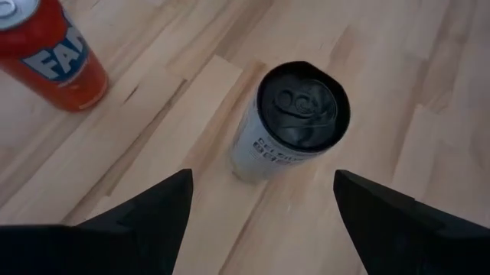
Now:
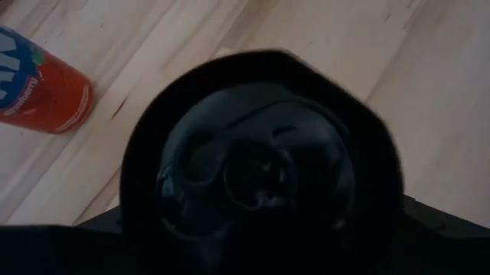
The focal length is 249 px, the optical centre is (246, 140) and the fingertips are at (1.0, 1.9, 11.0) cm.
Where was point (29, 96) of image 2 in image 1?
[80, 73]
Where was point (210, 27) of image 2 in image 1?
[205, 39]
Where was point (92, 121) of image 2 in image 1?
[104, 105]
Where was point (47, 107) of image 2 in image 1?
[85, 85]
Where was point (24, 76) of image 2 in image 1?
[82, 57]
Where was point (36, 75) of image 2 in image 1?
[87, 58]
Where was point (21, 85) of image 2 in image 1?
[80, 64]
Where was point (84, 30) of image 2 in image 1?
[94, 29]
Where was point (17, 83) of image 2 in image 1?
[78, 62]
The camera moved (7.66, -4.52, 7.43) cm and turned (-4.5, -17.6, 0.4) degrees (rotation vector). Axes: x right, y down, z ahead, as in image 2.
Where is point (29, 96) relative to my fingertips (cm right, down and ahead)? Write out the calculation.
Same point in image 1: (80, 73)
Lens distortion: small
With the camera's turn undone = (80, 73) rotated by (4.5, 17.6, -0.4) degrees = (171, 63)
Parallax in x = 171 − 29 = 142 px
Pixels from centre = 171 − 246 = -75 px
Depth = (focal length × move right − pixels from centre × move ahead) ÷ parallax = (249 × 7.66 − (-75) × 7.43) ÷ 142 = (1907.34 − (-557.25)) ÷ 142 = 2464.59 ÷ 142 = 17.4 cm
Right of the camera ≈ -15.4 cm
Down from the camera ≈ -3.1 cm
Offset = (right, down, depth) − fingertips = (-15.4, -3.1, 17.4) − (1.0, 1.9, 11.0) = (-16.4, -5.0, 6.4) cm
Between the fingers? no
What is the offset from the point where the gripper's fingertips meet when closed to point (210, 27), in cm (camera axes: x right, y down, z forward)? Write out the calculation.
Same point in image 1: (205, 39)
Lens distortion: small
With the camera's turn undone = (205, 39) rotated by (4.5, 17.6, -0.4) degrees = (281, 16)
Parallax in x = 281 − 210 = 71 px
Pixels from centre = 281 − 246 = 35 px
Depth = (focal length × move right − pixels from centre × move ahead) ÷ parallax = (249 × 7.66 − 35 × 7.43) ÷ 71 = (1907.34 − 260.05) ÷ 71 = 1647.29 ÷ 71 = 23.2 cm
Right of the camera = (x − centre x) × depth ÷ focal length = (210 − 246) × 23.2 ÷ 249 = -3.4 cm
Down from the camera = (y − centre y) × depth ÷ focal length = (27 − 140) × 23.2 ÷ 249 = -10.5 cm
Offset = (right, down, depth) − fingertips = (-3.4, -10.5, 23.2) − (1.0, 1.9, 11.0) = (-4.4, -12.4, 12.2) cm
Between the fingers? no
